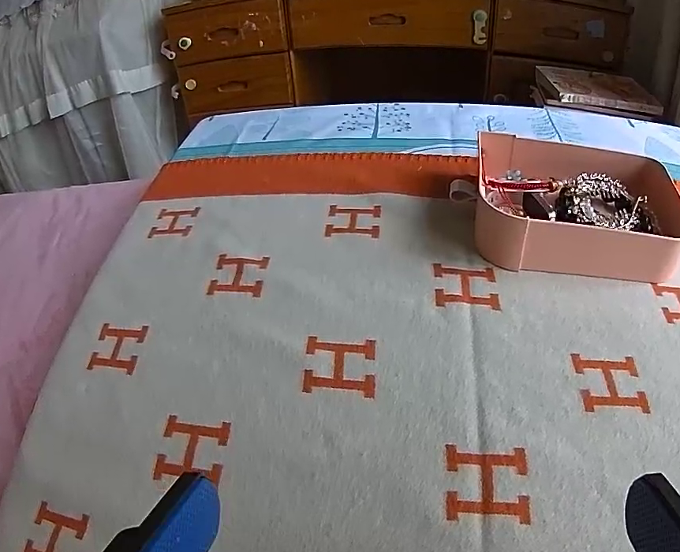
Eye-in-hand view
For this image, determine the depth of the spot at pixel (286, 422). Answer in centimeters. 28 centimetres
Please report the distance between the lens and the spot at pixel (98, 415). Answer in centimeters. 30 centimetres
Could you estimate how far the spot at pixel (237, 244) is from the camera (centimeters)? 41 centimetres
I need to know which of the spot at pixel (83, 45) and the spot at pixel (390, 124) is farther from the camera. The spot at pixel (83, 45)
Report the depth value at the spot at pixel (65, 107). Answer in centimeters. 121 centimetres
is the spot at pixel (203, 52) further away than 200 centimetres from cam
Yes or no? No
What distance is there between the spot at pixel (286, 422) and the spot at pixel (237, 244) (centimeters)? 18 centimetres
